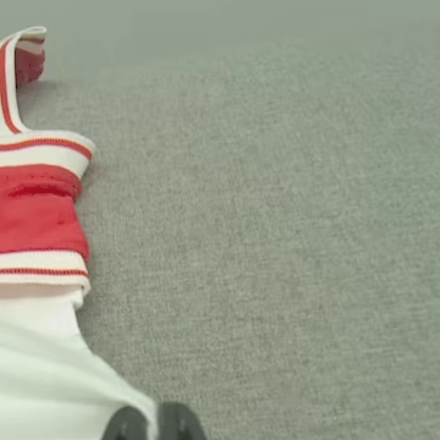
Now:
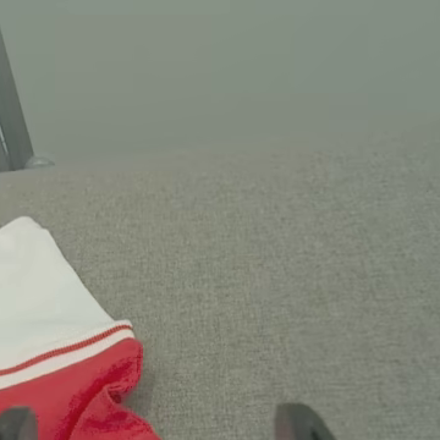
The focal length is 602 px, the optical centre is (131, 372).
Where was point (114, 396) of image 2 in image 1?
moved
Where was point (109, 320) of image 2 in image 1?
moved
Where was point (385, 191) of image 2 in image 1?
[269, 114]
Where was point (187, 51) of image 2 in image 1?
out of view
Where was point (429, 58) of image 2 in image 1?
out of view
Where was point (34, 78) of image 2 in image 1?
out of view
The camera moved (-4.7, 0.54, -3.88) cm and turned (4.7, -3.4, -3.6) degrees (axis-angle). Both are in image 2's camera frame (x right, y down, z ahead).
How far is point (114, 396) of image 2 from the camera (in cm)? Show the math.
Same point in image 1: it moved, so can't triangulate
Depth by eye ≈ 21.6 cm
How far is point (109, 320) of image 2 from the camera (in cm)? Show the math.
Same point in image 1: it moved, so can't triangulate
Depth by eye ≈ 25.0 cm
